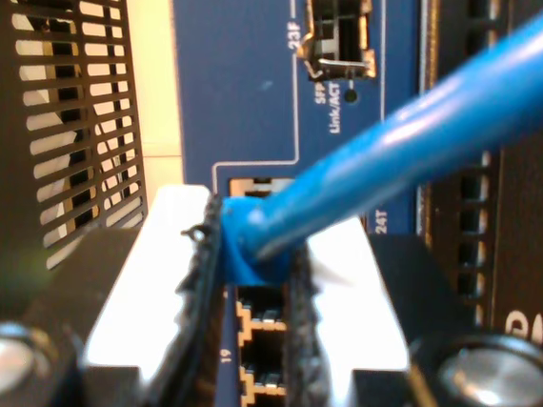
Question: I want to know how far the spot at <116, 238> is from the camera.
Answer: 88 mm

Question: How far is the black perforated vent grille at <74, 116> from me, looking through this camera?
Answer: 382 mm

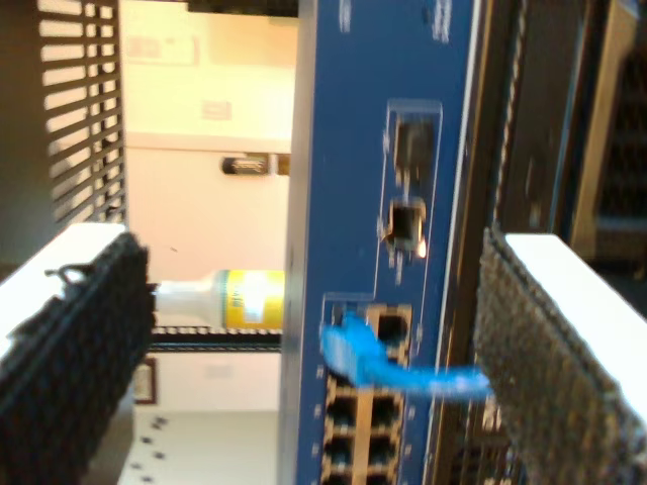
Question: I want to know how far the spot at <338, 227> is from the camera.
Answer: 182 mm

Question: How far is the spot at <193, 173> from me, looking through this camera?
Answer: 2481 mm

